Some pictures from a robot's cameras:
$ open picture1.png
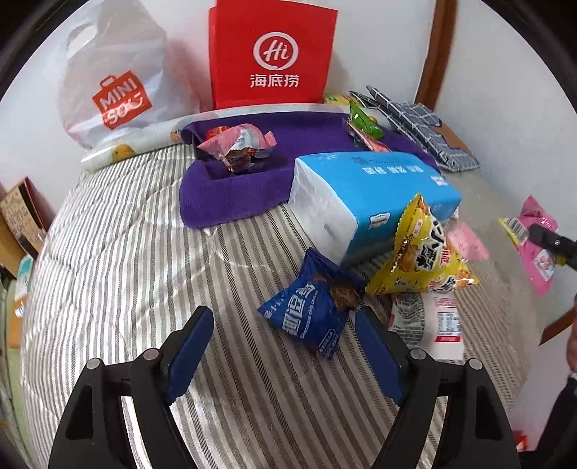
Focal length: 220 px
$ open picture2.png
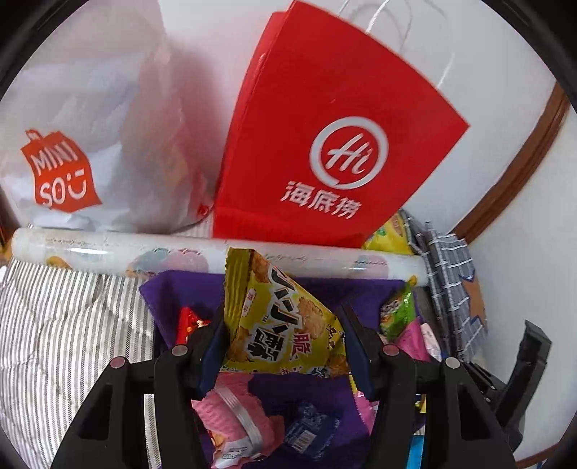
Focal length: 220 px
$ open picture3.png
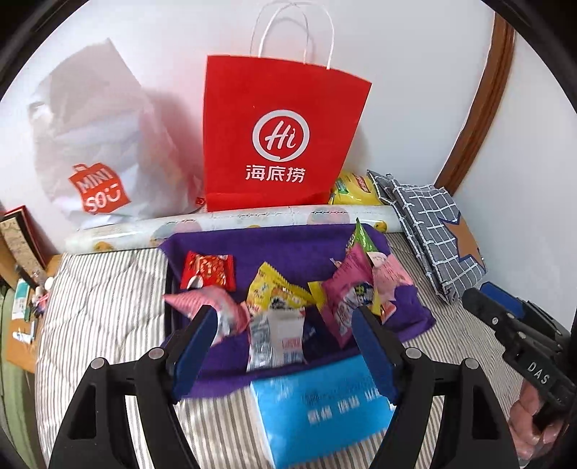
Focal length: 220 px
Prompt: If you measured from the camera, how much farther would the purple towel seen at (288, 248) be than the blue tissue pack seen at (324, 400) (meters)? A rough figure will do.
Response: Taking the blue tissue pack seen at (324, 400) as the reference, the purple towel seen at (288, 248) is farther away by 0.19 metres.

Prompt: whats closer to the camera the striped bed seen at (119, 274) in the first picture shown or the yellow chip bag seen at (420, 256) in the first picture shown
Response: Comparing the striped bed seen at (119, 274) in the first picture shown and the yellow chip bag seen at (420, 256) in the first picture shown, the smaller distance from the camera belongs to the yellow chip bag.

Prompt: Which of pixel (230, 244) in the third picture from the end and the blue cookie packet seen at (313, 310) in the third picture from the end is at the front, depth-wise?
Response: Measured from the camera, the closer of pixel (230, 244) in the third picture from the end and the blue cookie packet seen at (313, 310) in the third picture from the end is the blue cookie packet seen at (313, 310) in the third picture from the end.

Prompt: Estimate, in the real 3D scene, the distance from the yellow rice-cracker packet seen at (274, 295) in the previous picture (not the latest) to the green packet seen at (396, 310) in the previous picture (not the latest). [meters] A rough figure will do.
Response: The distance separating the yellow rice-cracker packet seen at (274, 295) in the previous picture (not the latest) and the green packet seen at (396, 310) in the previous picture (not the latest) is roughly 0.22 metres.

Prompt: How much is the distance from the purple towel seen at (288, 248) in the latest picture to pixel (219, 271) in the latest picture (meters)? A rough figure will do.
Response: The purple towel seen at (288, 248) in the latest picture and pixel (219, 271) in the latest picture sit about 0.12 metres from each other.

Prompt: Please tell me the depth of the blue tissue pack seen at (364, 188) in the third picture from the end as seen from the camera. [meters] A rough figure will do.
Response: Seen from the camera, the blue tissue pack seen at (364, 188) in the third picture from the end lies at a depth of 0.14 metres.

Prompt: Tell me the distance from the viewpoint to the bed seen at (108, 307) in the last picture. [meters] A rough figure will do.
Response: The distance from the camera to the bed seen at (108, 307) in the last picture comes out to 0.23 metres.

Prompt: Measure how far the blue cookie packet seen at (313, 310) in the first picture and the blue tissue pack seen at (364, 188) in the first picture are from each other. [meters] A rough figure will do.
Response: The direct distance between the blue cookie packet seen at (313, 310) in the first picture and the blue tissue pack seen at (364, 188) in the first picture works out to 0.09 metres.

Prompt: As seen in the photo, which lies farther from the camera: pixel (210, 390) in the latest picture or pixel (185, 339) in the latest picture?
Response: Of pixel (210, 390) in the latest picture and pixel (185, 339) in the latest picture, the one sitting further away is pixel (210, 390) in the latest picture.

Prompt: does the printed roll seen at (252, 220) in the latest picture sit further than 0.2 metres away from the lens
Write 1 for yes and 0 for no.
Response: 1

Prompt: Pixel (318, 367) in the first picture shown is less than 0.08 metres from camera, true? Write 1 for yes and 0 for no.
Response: 0

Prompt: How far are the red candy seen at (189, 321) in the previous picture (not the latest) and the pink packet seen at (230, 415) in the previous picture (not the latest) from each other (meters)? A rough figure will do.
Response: The distance separating the red candy seen at (189, 321) in the previous picture (not the latest) and the pink packet seen at (230, 415) in the previous picture (not the latest) is roughly 0.09 metres.

